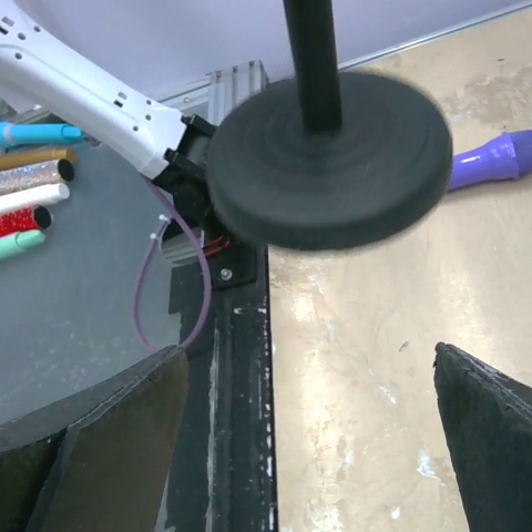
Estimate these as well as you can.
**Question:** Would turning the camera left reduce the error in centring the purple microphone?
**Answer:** no

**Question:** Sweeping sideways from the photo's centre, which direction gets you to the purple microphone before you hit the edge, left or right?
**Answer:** right

